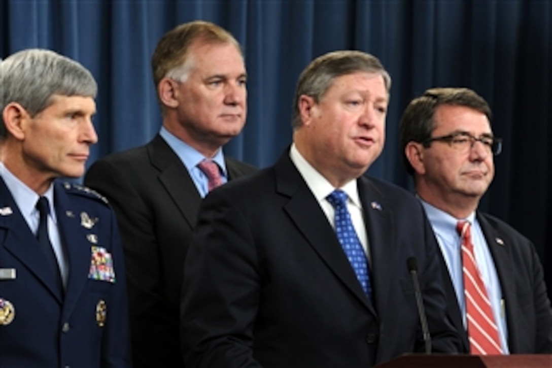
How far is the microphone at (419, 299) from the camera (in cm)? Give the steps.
Opposite edges: (410, 257), (429, 353)
Real span parallel to the image plane ≈ 24.1 cm
Span in the image = √((429 - 410)² + (353 - 257)²) = 98 px
Focal length ≈ 2310 px
Depth = focal length · real span / span in the image = 2310 · 24.1 / 98 = 568.1 cm
